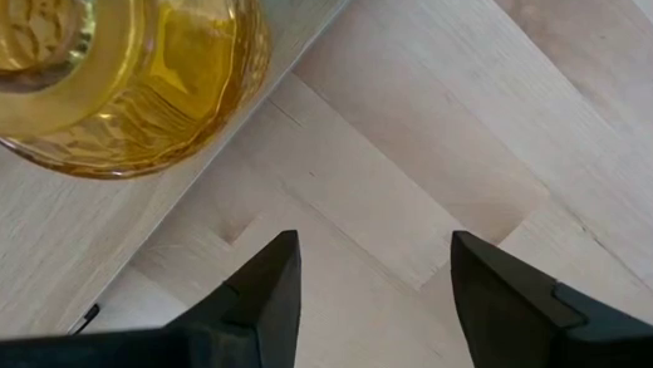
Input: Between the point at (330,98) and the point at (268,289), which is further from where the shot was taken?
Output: The point at (330,98)
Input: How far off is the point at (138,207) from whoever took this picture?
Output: 0.184 m
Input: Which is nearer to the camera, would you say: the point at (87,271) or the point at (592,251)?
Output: The point at (87,271)
